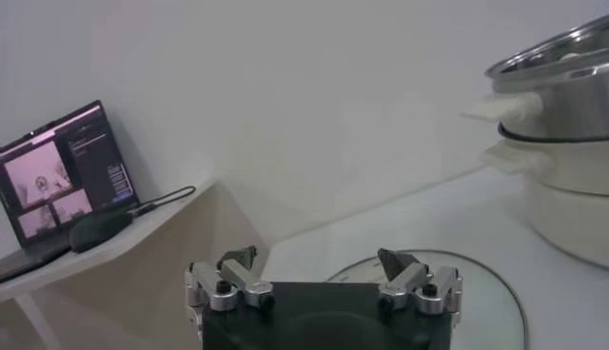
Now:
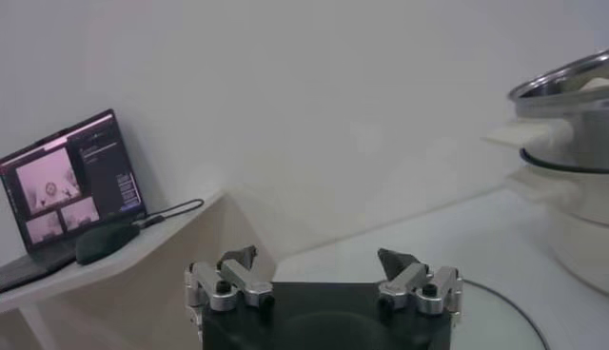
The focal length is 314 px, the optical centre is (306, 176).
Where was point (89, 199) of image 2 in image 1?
[81, 191]
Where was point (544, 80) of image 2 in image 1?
[521, 58]
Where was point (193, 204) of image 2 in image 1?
[185, 191]
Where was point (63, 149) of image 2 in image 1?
[51, 143]
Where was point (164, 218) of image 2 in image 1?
[156, 206]
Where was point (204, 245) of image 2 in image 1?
[198, 233]
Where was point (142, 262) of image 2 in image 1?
[137, 252]
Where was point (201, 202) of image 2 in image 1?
[192, 188]
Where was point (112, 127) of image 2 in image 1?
[100, 119]
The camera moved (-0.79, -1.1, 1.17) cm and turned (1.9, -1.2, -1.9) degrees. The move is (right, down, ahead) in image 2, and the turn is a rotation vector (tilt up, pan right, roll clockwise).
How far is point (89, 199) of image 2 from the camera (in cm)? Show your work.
Match in image 1: (81, 191)
Lens distortion: small
Corrected for the turn = (81, 191) rotated by (-1.9, 1.2, 1.9) degrees = (90, 194)
Shift in y = 194 − 199 = -5 px, too small to triangulate
Depth ≈ 74.2 cm
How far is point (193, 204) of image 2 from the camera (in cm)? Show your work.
Match in image 1: (185, 191)
Lens distortion: small
Corrected for the turn = (185, 191) rotated by (-1.9, 1.2, 1.9) degrees = (192, 197)
Shift in y = 197 − 204 = -7 px, too small to triangulate
Depth ≈ 61.9 cm
